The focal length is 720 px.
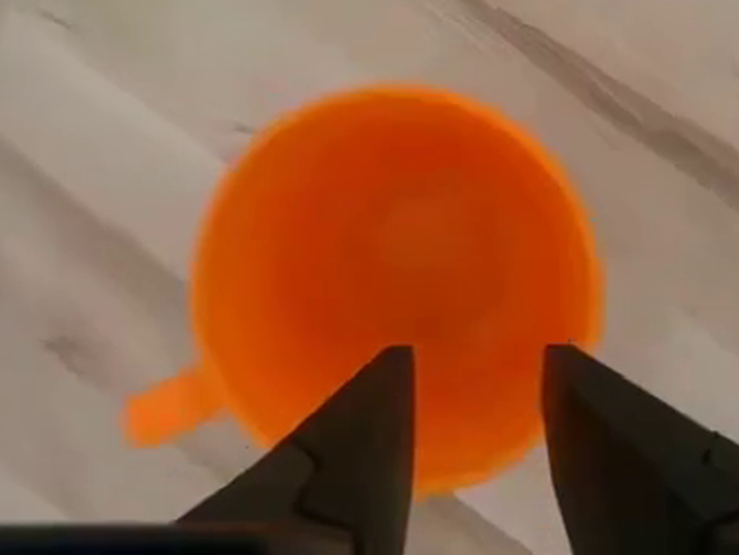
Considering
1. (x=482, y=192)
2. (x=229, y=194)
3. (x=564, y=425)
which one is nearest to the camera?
(x=564, y=425)

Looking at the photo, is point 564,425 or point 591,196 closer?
point 564,425

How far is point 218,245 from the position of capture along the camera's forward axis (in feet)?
0.530

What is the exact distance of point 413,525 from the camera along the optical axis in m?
0.249

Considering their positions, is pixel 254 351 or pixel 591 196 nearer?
pixel 254 351

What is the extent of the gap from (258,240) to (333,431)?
110mm

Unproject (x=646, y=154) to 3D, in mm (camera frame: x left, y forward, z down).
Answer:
(-90, 225, -40)

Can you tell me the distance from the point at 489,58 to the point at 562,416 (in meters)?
0.163

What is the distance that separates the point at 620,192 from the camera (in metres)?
0.227

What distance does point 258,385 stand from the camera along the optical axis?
0.551 feet

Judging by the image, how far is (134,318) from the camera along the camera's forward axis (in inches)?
10.13

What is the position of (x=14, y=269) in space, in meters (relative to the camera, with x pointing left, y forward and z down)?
(0.125, 0.263, -0.003)

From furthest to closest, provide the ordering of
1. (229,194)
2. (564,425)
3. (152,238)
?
(152,238), (229,194), (564,425)

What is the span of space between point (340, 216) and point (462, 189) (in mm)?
40

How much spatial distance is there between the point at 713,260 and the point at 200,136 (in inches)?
6.87

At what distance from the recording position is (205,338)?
0.157 metres

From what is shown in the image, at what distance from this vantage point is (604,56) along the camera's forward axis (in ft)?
0.732

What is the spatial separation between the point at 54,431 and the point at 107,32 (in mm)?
141

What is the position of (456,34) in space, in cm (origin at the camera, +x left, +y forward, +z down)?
(-2.8, 22.9, -7.9)

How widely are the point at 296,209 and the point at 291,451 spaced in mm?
127

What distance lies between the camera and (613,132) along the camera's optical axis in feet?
0.739

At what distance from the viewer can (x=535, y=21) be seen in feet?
0.739

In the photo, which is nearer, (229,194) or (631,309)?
(229,194)
